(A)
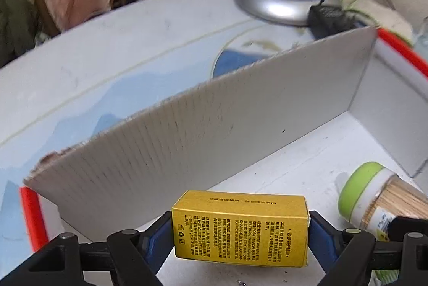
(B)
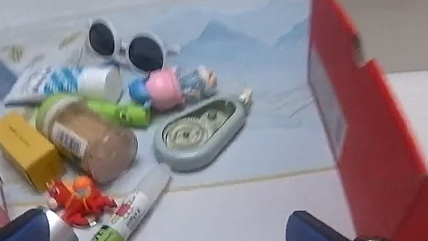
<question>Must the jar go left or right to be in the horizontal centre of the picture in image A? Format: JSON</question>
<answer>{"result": "left"}</answer>
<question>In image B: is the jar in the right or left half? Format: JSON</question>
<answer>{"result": "left"}</answer>
